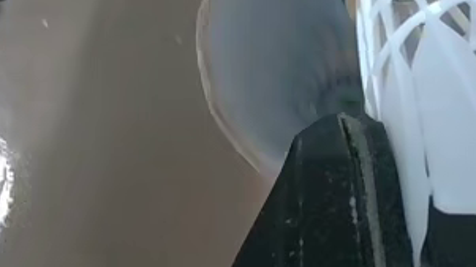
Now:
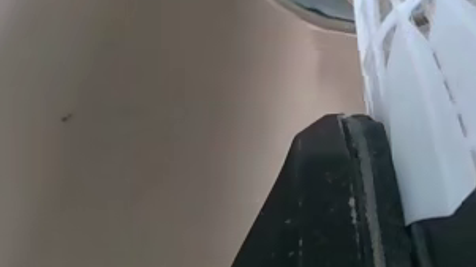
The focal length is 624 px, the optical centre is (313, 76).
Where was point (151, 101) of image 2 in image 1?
[186, 256]
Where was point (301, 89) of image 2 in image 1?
hidden
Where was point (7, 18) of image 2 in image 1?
[37, 188]
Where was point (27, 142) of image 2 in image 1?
out of view
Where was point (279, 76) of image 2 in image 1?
hidden
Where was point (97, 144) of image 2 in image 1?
out of view
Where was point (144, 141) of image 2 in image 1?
out of view
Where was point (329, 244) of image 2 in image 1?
on the gripper
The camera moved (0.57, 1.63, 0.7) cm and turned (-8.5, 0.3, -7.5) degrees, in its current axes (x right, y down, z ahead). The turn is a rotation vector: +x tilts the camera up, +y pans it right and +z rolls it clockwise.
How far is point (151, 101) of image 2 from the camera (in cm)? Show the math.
Match in image 1: (186, 256)
Lens distortion: small
Without the rotation = (186, 256) rotated by (8.5, -0.3, 7.5) degrees = (170, 142)
Shift in y = 142 − 101 = 41 px
Pixels from centre = 142 − 76 = 66 px
Depth = (focal length × move down − pixels from centre × move ahead) ÷ shift = (624 × 1.63 − 66 × 0.7) ÷ 41 = (1017.12 − 46.2) ÷ 41 = 970.92 ÷ 41 = 23.7 cm
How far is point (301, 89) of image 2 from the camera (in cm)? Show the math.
Match in image 1: hidden, so can't triangulate
Depth ≈ 24.3 cm
